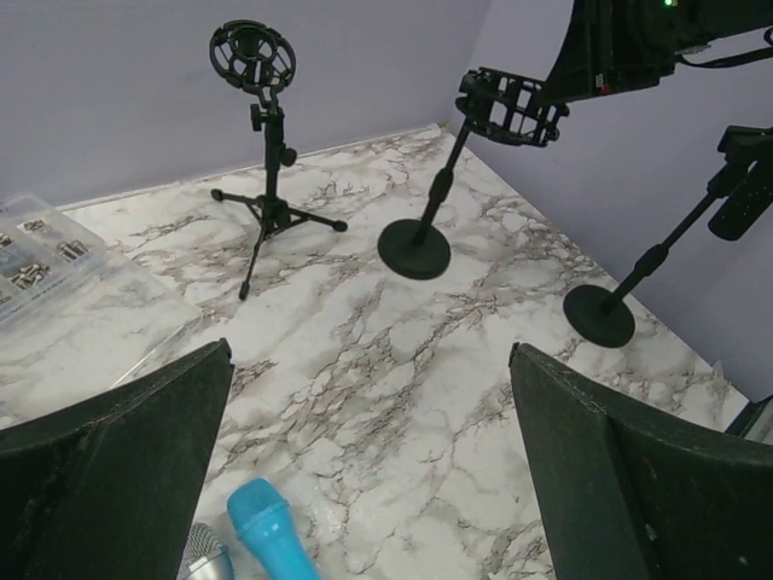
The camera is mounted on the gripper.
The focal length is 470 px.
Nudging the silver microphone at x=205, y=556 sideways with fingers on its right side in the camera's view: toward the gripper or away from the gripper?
away from the gripper
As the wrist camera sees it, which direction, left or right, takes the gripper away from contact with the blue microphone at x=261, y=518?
right
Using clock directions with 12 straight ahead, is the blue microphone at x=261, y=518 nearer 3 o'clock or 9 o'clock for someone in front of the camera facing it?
3 o'clock
